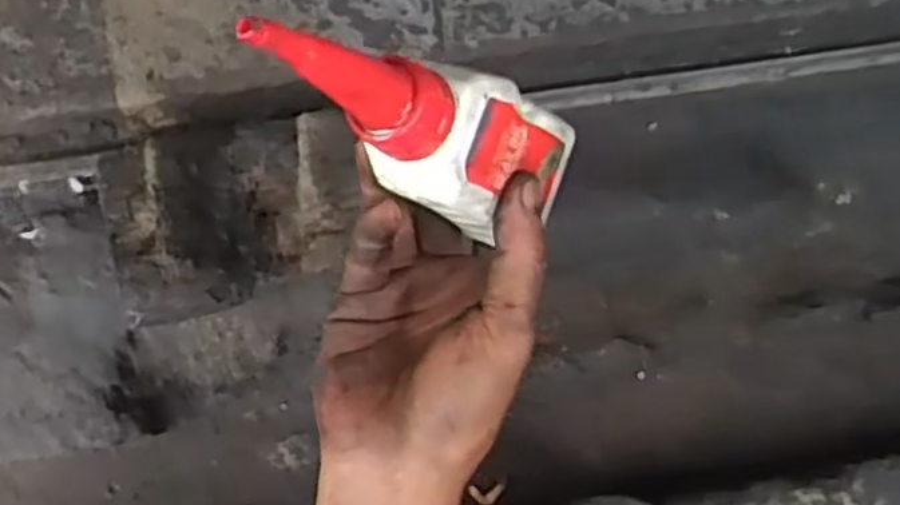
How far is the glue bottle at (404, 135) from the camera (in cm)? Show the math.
Opposite edges: (241, 18), (554, 203)
Actual size ≈ 11.9 cm
Size in pixels = sqrt((554 - 241)^2 + (203 - 18)^2) = 364 px
Focal length ≈ 920 px
Depth = focal length * actual size / size in pixels = 920 * 11.9 / 364 = 30.1 cm
